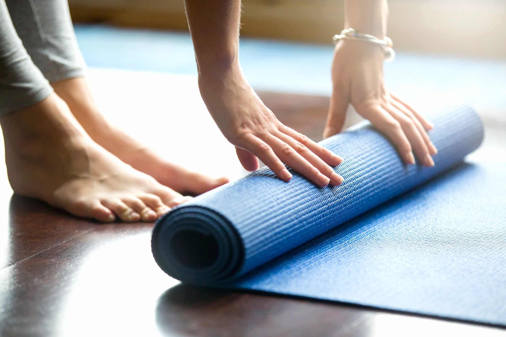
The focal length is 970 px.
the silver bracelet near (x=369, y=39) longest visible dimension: 72 mm.
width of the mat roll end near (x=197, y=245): 85 mm.
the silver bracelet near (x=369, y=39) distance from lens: 1107 mm.
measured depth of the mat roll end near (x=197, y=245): 908 mm.
